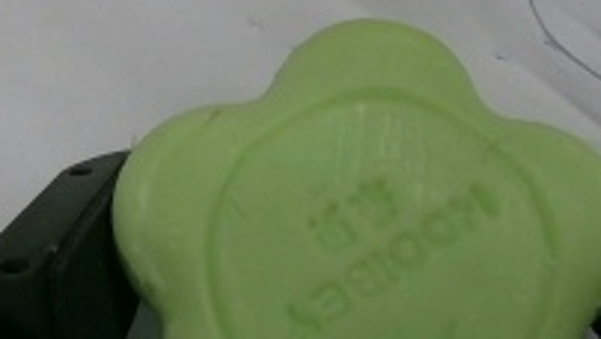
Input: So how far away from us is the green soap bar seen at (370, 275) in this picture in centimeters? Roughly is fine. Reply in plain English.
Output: The green soap bar seen at (370, 275) sits about 6 centimeters away.
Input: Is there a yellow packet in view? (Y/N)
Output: N
